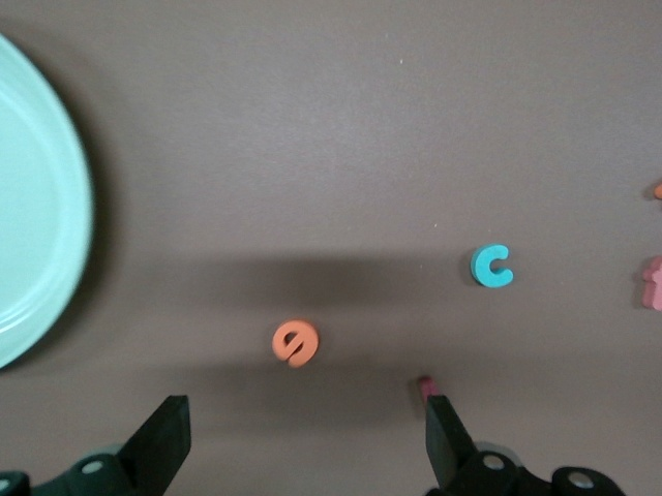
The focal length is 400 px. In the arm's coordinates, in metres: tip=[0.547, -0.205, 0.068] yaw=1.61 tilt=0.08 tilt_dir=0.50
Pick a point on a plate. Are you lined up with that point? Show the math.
Plate: at (44, 176)
Where the gripper would land: (312, 340)
Gap right in the picture ≈ -0.140 m
Gap up in the picture ≈ 0.097 m
Picture right, in the arm's axes = (cos(yaw), sin(yaw)) = (cos(1.61), sin(1.61)) = (-0.039, 0.999)
Picture up, in the arm's axes = (-sin(yaw), cos(yaw)) = (-0.999, -0.039)
Move = gap right × picture right + gap up × picture up = -0.140 × (-0.039, 0.999) + 0.097 × (-0.999, -0.039) = (-0.091, -0.144) m
Target = tip + move = (0.547, -0.205) + (-0.091, -0.144) = (0.456, -0.349) m
Length of the move = √((-0.091)² + (-0.144)²) = 0.170 m
Lined up (within 0.02 m)? 0.170 ≥ 0.02, so no
